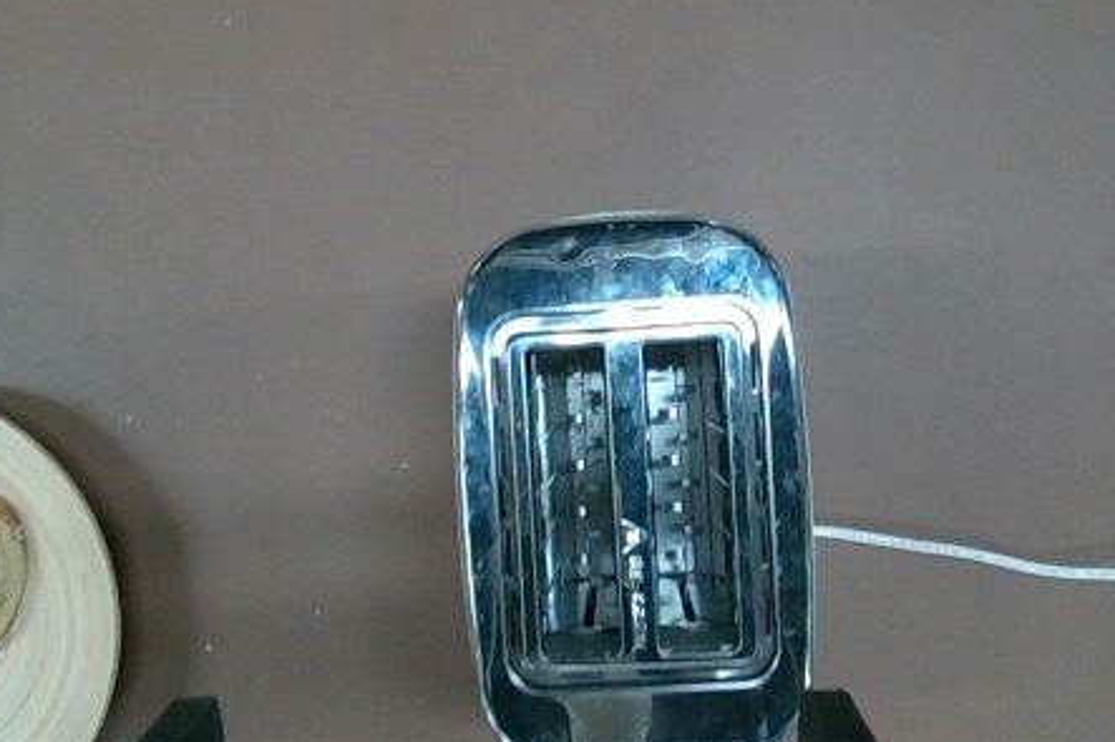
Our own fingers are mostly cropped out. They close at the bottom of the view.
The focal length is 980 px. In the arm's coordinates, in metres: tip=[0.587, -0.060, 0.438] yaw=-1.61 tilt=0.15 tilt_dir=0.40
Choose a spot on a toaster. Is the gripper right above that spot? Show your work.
Toaster: at (635, 489)
Where the gripper would land: (589, 500)
Error right in the picture ≈ 0.021 m
Error up in the picture ≈ 0.008 m
Picture right, in the arm's axes = (cos(yaw), sin(yaw)) = (cos(-1.61), sin(-1.61)) = (-0.039, -0.999)
Picture up, in the arm's axes = (-sin(yaw), cos(yaw)) = (0.999, -0.039)
Move = error right · picture right + error up · picture up = 0.021 · (-0.039, -0.999) + 0.008 · (0.999, -0.039) = (0.007, -0.021) m
New position = tip + move = (0.587, -0.060) + (0.007, -0.021) = (0.594, -0.081) m
Length of the move = √(0.007² + (-0.021)²) = 0.022 m
Lined up (within 0.02 m)? 0.022 ≥ 0.02, so no
